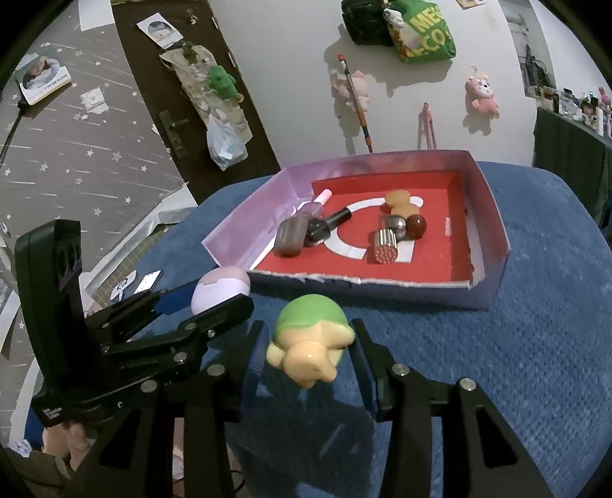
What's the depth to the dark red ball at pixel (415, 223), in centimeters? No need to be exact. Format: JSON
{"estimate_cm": 24}
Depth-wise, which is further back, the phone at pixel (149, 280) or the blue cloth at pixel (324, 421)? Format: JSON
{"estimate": "phone"}
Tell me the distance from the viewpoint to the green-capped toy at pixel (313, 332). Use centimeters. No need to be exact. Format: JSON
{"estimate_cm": 10}
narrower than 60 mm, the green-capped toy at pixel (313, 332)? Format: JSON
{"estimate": true}
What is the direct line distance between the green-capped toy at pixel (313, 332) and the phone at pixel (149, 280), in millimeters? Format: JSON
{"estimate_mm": 459}
